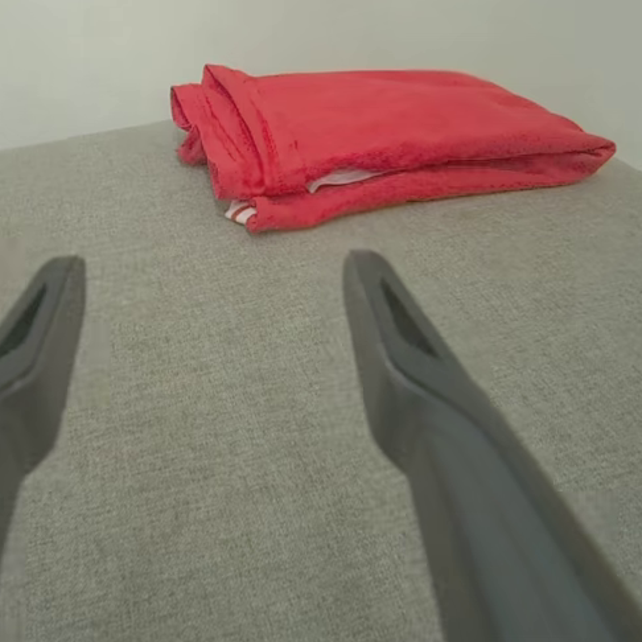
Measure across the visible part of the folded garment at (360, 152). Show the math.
Actual size ≈ 23.7 cm
Opposite edges: (180, 147), (609, 159)
Apparent size = √((609 − 180)² + (159 − 147)²) = 429 px
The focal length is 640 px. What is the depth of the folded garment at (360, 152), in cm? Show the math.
Distance from the camera = focal length × actual size / apparent size = 640 × 23.7 / 429 = 35.4 cm
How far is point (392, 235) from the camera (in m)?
0.309
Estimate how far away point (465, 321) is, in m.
0.258
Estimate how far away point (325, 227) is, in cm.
31.7
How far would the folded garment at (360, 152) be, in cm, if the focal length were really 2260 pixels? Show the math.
Distance from the camera = focal length × actual size / apparent size = 2260 × 23.7 / 429 = 124.9 cm
